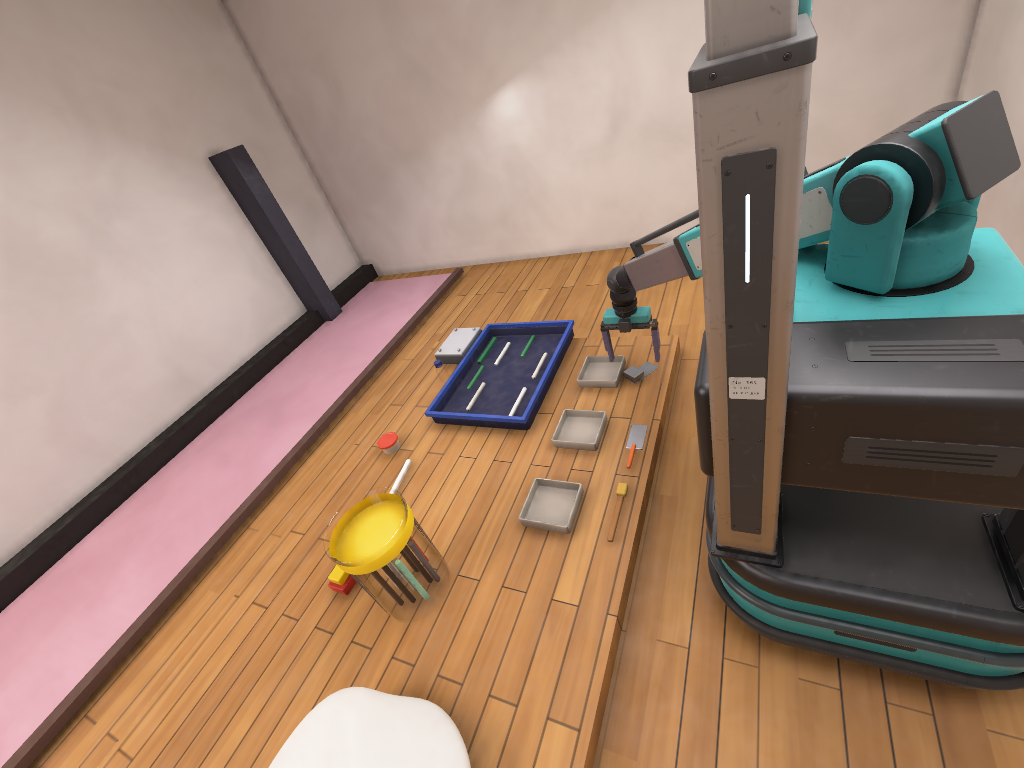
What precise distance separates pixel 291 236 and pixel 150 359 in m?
0.89

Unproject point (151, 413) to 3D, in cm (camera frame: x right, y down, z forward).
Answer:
(-157.5, 12.9, 202.3)

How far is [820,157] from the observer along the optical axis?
177.9 cm

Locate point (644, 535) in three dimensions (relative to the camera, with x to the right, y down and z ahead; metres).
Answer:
(0.314, 0.359, 1.096)

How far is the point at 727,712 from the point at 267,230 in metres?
2.65

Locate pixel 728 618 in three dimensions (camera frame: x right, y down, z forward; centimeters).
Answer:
(42.5, 46.0, 90.9)

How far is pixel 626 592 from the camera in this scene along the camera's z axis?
3.217ft

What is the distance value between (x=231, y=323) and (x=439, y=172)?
4.285ft

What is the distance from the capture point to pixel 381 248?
2.91 m

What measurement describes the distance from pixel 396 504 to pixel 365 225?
228.6cm

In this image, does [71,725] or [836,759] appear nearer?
[836,759]

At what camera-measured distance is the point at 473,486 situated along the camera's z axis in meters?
1.30

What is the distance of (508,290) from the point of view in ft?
7.64

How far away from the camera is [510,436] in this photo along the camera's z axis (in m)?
1.41

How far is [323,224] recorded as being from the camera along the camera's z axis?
2.79 metres

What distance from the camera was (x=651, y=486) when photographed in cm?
119.2

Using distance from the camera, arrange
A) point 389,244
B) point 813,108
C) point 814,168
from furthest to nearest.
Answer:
point 389,244 > point 814,168 > point 813,108

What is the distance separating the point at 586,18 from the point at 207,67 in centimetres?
178.3

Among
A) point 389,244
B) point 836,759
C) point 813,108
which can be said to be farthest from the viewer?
point 389,244

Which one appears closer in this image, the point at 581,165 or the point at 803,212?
the point at 803,212

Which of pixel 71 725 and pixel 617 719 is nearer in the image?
pixel 617 719

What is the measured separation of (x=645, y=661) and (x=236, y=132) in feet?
9.25

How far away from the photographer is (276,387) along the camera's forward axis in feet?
7.35
